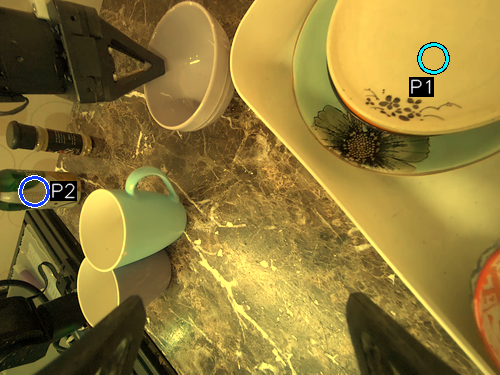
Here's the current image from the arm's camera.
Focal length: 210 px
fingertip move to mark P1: 147 mm to the right / 97 mm up / 123 mm forward
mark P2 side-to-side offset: 352 mm to the left
